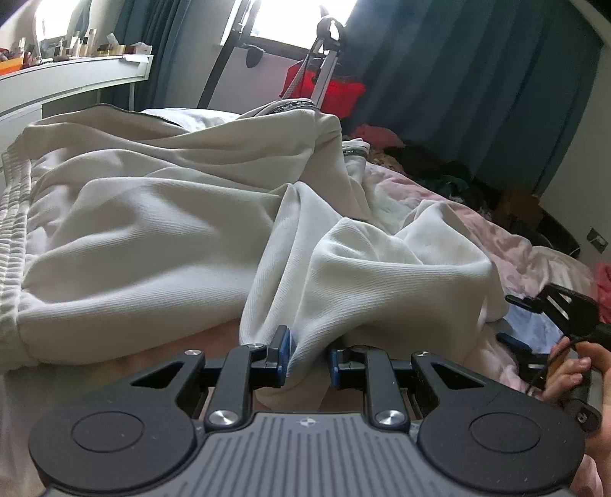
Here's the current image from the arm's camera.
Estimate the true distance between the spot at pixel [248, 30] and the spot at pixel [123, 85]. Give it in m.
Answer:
Approx. 0.847 m.
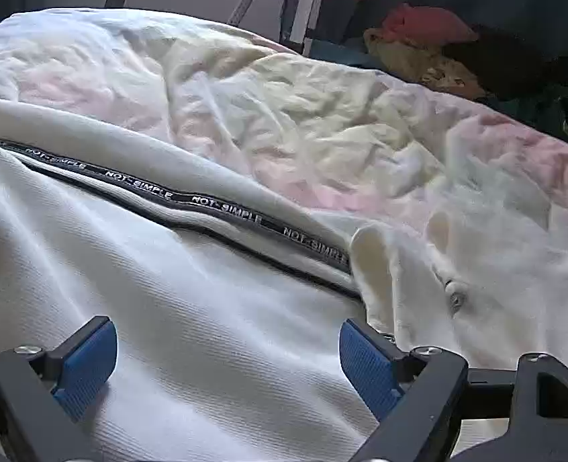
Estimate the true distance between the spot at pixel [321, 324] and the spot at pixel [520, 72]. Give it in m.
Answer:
Approx. 1.271 m.
